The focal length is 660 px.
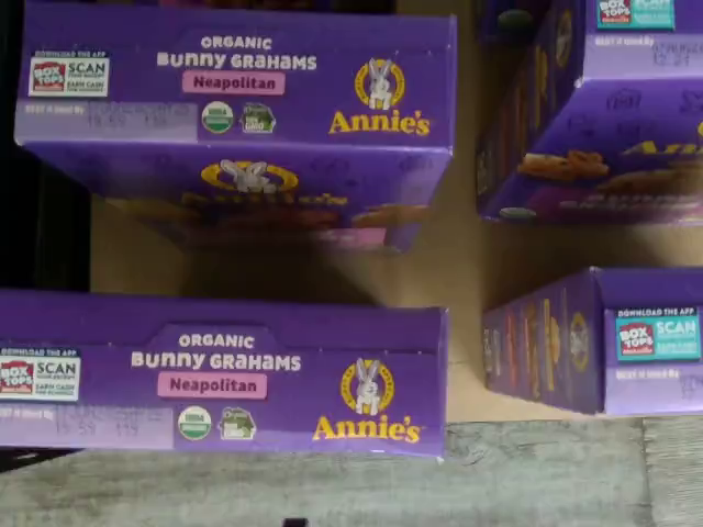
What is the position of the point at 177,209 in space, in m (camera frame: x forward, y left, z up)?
(0.285, 0.079, 0.028)

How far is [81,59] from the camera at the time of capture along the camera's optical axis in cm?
20.2

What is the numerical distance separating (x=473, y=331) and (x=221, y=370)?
0.757 feet

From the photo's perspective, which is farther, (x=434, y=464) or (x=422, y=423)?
(x=434, y=464)

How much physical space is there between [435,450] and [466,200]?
24.1 cm

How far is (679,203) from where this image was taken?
345 millimetres

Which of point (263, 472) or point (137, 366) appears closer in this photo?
point (137, 366)

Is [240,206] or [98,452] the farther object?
[98,452]

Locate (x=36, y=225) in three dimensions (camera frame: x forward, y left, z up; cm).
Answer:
(35.5, 17.3, 2.7)

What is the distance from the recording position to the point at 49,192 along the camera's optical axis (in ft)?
1.208

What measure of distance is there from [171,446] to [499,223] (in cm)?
26.8

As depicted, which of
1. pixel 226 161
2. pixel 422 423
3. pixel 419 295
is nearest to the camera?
pixel 422 423

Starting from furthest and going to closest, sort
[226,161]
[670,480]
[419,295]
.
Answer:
1. [670,480]
2. [419,295]
3. [226,161]

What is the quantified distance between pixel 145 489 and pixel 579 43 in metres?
0.395

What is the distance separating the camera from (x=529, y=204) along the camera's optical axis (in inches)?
14.09

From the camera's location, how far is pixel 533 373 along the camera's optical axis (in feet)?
0.918

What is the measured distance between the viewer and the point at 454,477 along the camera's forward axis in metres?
0.453

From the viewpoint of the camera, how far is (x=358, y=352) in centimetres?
19.6

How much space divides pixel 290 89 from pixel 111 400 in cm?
10.6

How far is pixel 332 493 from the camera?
454 mm

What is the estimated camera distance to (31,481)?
1.507 feet

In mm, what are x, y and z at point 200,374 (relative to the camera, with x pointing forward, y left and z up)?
(194, 47, -29)
